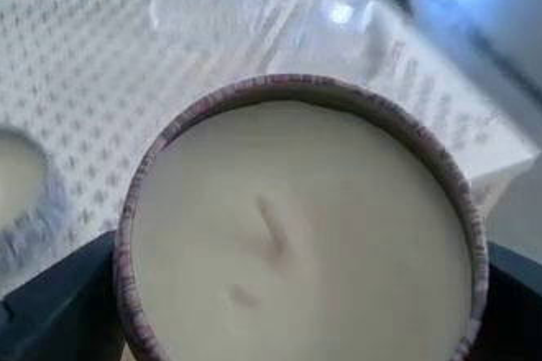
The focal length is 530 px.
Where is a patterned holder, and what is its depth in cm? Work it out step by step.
Position in the image: (317, 91)
Opposite edges: (115, 263), (486, 263)
Span in the image = 486 − 115 = 371 px
Actual span ≈ 5.9 cm
Depth = focal length × actual span / span in the image = 530 × 5.9 / 371 = 8.4 cm
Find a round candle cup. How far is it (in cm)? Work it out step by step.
Position in the image: (303, 255)
Opposite edges: (115, 263), (486, 263)
Span in the image = 486 − 115 = 371 px
Actual span ≈ 5.9 cm
Depth = focal length × actual span / span in the image = 530 × 5.9 / 371 = 8.4 cm
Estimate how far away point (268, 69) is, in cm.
30.1
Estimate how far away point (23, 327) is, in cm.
6.6
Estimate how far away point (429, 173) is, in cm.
9.1
